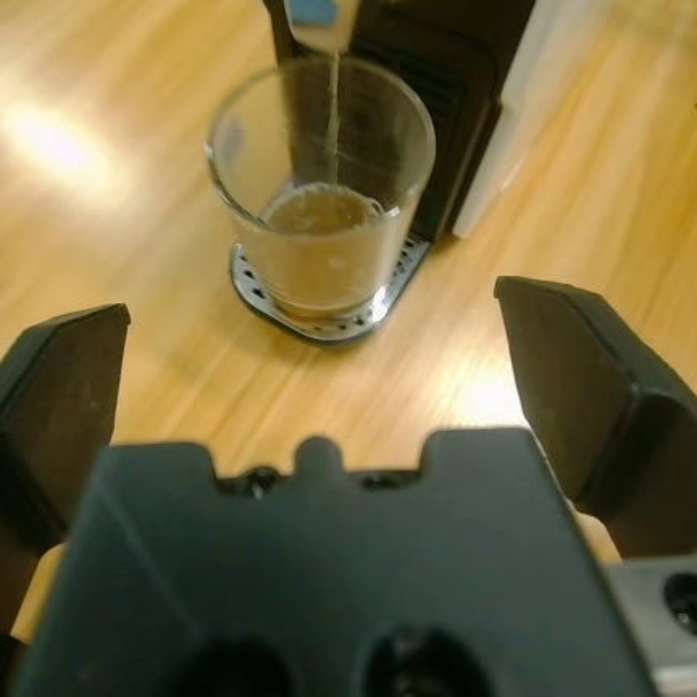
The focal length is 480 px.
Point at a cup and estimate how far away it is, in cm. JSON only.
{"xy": [320, 144], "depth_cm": 19.4}
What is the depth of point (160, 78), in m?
0.314
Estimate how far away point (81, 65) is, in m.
0.322
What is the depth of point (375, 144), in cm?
18.2
